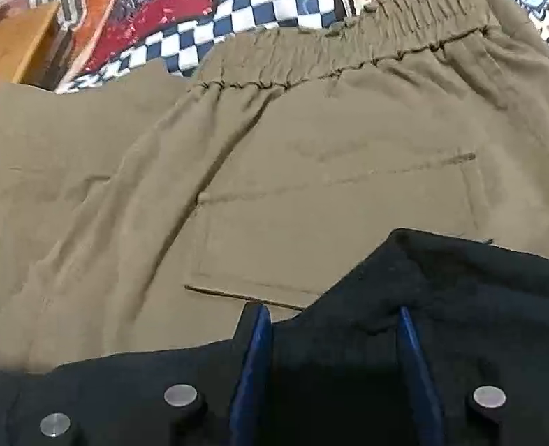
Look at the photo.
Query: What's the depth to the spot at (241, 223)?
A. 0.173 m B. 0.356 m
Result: A
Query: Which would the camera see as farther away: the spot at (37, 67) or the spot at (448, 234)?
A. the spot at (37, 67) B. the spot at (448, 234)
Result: A
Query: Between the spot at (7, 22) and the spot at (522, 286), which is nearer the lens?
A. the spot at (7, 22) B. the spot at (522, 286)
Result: B
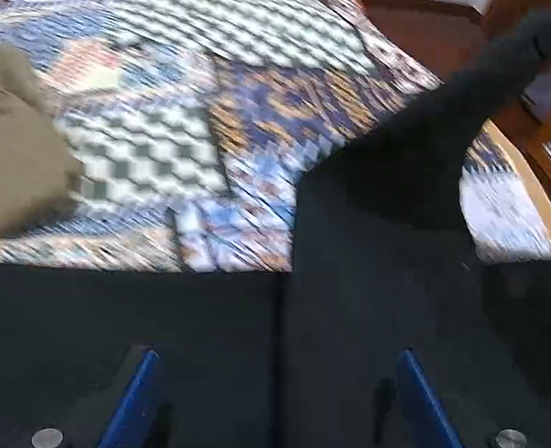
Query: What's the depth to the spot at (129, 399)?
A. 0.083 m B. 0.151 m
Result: A
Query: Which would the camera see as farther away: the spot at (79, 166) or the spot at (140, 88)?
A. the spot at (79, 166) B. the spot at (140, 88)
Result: B
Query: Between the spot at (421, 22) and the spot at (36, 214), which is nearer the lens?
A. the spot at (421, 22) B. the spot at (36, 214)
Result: B
